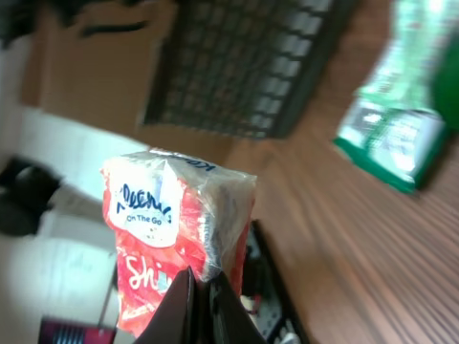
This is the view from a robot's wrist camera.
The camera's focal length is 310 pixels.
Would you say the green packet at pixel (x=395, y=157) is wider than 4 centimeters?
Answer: Yes
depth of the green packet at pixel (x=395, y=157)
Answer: 31.0 centimeters
